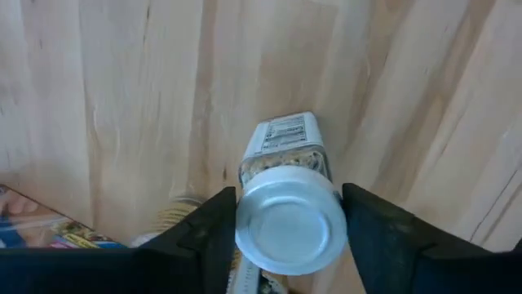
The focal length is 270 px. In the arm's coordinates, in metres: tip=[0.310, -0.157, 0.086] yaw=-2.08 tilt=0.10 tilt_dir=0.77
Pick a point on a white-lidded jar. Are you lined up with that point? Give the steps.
White-lidded jar: pixel (290, 220)
Spot straight below the gripper: (287, 195)
Gap right in the picture ≈ 0.001 m
Gap up in the picture ≈ 0.000 m
Picture right, in the arm's axes = (cos(yaw), sin(yaw)) = (cos(-2.08), sin(-2.08)) = (-0.487, -0.873)
Picture up, in the arm's axes = (-sin(yaw), cos(yaw)) = (0.873, -0.487)
Move = gap right × picture right + gap up × picture up = 0.001 × (-0.487, -0.873) + 0.000 × (0.873, -0.487) = (0.000, -0.001) m
Target = tip + move = (0.310, -0.157) + (0.000, -0.001) = (0.310, -0.158) m
Distance to move = √(0.000² + (-0.001)²) = 0.001 m
Lined up (within 0.02 m)? 0.001 < 0.02, so yes
